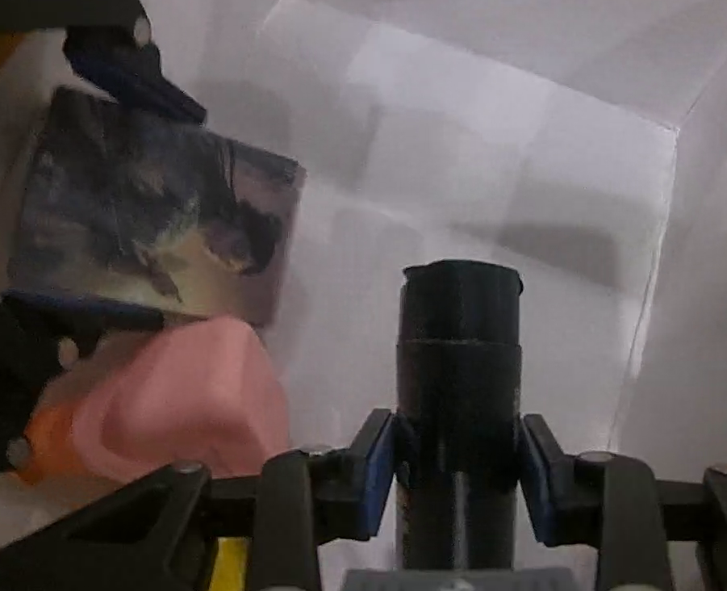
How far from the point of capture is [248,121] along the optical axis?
248mm

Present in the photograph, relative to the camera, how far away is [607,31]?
0.706ft

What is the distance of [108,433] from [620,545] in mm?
138

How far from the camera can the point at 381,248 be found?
0.226 metres

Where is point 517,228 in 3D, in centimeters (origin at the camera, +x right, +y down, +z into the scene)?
(5.9, -2.6, 22.8)

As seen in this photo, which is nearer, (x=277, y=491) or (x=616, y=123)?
(x=277, y=491)

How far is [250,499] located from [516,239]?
0.168 metres

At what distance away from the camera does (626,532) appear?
67 mm

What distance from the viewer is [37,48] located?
144mm

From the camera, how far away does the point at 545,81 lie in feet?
0.835

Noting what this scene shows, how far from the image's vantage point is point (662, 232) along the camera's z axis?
0.227 metres

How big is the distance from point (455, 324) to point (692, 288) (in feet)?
0.358

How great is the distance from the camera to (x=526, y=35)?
237 mm

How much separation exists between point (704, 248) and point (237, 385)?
15.4cm

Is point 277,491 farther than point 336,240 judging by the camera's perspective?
No

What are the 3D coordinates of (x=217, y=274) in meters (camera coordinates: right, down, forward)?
(-0.043, -0.006, 0.176)

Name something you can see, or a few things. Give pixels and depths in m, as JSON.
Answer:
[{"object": "cap", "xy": [461, 303], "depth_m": 0.123}]

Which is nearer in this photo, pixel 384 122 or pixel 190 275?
pixel 190 275
